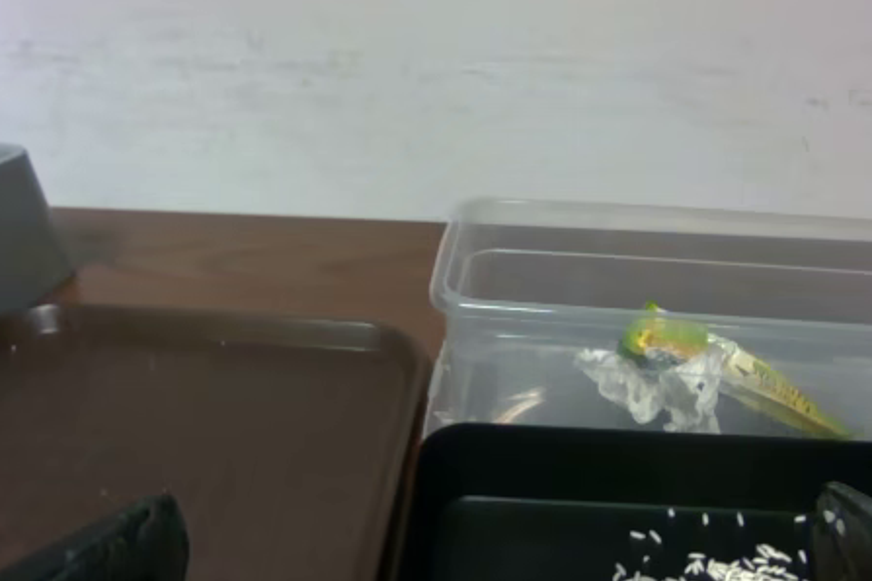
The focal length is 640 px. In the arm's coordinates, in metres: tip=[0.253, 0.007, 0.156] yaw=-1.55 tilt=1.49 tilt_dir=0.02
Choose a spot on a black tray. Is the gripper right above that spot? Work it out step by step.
Black tray: at (535, 494)
Where the gripper would land: below the picture
Error right in the picture ≈ 0.026 m
Error up in the picture ≈ 0.166 m
Picture right, in the arm's axes = (cos(yaw), sin(yaw)) = (cos(-1.55), sin(-1.55)) = (0.021, -1.000)
Picture up, in the arm's axes = (-sin(yaw), cos(yaw)) = (1.000, 0.021)
Move = error right * picture right + error up * picture up = 0.026 * (0.021, -1.000) + 0.166 * (1.000, 0.021) = (0.167, -0.023) m
New position = tip + move = (0.253, 0.007) + (0.167, -0.023) = (0.420, -0.016) m
Length of the move = sqrt(0.167^2 + (-0.023)^2) = 0.169 m
Lined up (within 0.02 m)? 0.169 >= 0.02, so no
